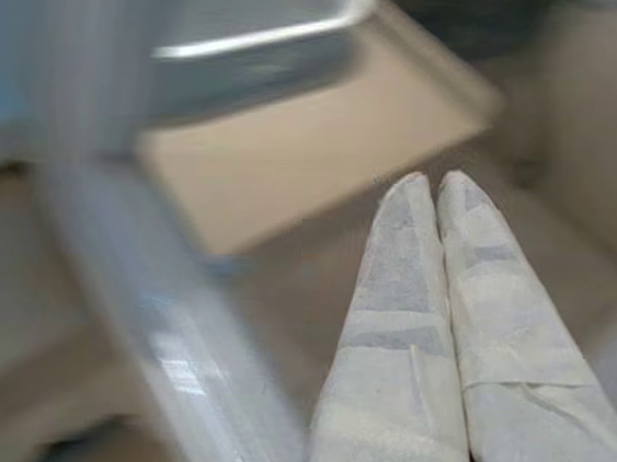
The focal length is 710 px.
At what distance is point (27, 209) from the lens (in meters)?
0.491

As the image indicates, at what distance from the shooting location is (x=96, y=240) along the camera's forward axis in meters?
0.480

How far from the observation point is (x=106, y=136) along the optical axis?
468 millimetres

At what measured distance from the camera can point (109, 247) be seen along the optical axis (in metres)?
0.477

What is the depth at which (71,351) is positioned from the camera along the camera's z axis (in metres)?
0.442

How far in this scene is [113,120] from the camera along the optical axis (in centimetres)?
46.0

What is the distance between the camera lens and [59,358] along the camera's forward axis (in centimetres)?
43.8

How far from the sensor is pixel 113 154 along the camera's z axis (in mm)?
484

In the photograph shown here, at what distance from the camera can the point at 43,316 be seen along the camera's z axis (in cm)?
44.3
